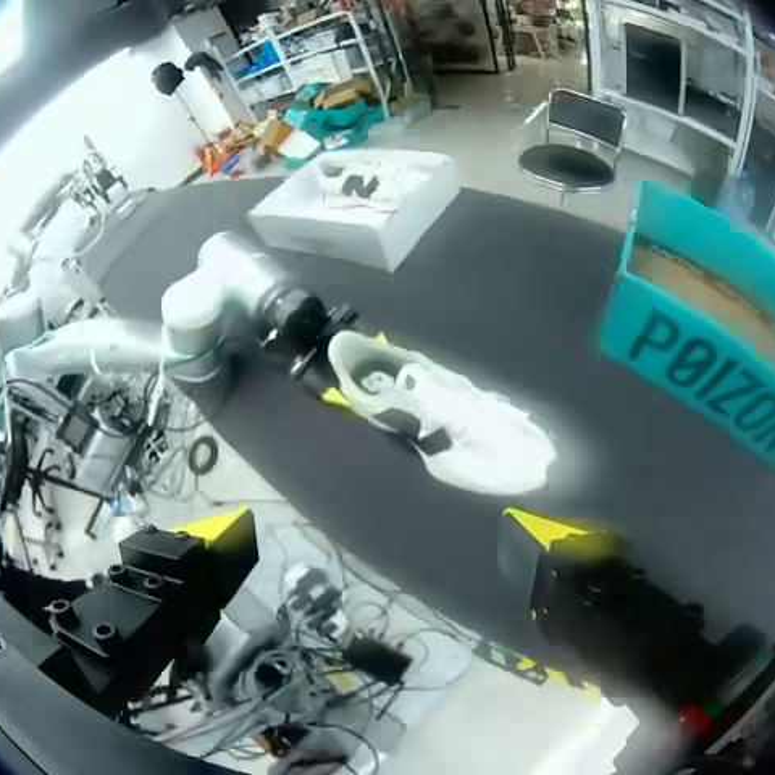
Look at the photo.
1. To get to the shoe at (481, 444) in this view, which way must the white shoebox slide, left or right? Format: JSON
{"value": "right"}
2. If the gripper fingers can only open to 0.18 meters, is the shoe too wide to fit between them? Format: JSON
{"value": false}
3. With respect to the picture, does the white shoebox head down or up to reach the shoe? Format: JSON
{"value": "down"}
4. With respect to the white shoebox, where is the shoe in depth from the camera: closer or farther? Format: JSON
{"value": "closer"}
